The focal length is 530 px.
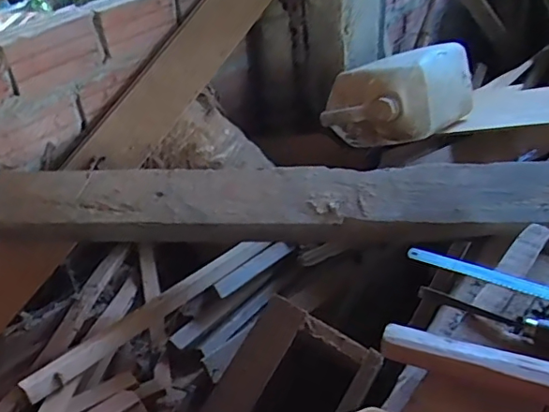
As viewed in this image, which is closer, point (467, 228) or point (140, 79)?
point (467, 228)

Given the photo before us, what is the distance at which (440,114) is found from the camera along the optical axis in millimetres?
1154

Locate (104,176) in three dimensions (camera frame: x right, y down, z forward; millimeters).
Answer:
(-278, -48, 864)

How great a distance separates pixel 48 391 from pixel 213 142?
21.62 inches

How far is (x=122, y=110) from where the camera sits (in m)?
1.053

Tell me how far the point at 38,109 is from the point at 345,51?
0.683 m

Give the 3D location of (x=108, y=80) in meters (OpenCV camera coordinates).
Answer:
(-0.322, -0.242, 1.022)

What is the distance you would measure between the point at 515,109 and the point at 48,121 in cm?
109.2

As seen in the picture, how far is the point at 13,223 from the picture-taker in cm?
83.7

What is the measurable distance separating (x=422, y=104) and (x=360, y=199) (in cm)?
37.6

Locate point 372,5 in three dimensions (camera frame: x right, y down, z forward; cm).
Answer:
(23.3, -47.9, 125.9)

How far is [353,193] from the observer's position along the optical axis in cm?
85.8

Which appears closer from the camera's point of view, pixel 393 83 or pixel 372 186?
pixel 372 186

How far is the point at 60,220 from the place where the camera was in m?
0.834

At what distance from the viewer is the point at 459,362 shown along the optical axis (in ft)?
1.845

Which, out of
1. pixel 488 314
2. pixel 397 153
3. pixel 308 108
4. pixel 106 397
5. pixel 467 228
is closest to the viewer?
pixel 488 314

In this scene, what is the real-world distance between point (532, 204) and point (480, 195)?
8.5cm

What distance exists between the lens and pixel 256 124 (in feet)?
4.192

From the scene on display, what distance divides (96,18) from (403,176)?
621 millimetres

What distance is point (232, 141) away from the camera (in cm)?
110.3

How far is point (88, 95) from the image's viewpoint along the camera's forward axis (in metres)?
0.999

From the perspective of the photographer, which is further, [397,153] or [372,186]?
[397,153]

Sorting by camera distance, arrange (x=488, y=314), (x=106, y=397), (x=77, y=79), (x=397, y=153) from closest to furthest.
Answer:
(x=488, y=314)
(x=106, y=397)
(x=77, y=79)
(x=397, y=153)
